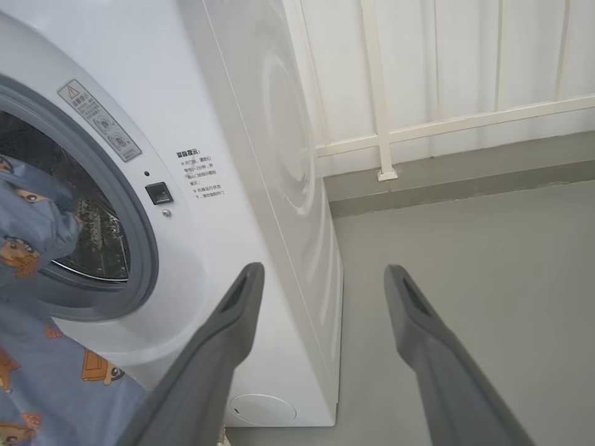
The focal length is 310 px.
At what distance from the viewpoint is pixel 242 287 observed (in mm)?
91

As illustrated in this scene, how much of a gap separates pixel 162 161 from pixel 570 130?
1.34 meters

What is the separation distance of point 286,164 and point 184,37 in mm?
210

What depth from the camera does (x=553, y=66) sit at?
0.88 metres

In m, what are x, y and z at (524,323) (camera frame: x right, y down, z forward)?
(0.438, 0.194, 0.558)

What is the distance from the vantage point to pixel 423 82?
968 millimetres

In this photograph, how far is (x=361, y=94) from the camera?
1.00 meters

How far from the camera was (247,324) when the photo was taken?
0.275 feet

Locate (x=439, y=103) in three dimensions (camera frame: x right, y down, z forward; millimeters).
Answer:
(463, -391, 966)

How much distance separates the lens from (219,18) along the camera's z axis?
25.9cm

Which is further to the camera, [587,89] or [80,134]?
[587,89]

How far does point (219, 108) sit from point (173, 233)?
0.15 meters

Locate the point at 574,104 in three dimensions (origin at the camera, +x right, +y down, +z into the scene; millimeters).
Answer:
(861, -368, 875)

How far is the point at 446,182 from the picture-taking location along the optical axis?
3.193 feet

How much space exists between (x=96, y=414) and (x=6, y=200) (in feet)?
0.77

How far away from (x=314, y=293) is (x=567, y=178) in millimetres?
957

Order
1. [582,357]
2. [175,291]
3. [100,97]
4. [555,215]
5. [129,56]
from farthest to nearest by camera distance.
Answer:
[555,215], [582,357], [175,291], [100,97], [129,56]

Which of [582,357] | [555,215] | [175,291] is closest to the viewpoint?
[175,291]

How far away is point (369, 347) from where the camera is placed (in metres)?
0.61

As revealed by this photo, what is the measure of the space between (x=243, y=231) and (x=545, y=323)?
1.982 feet

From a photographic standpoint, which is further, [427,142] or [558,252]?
[427,142]

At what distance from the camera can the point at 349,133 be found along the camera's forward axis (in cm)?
106.6
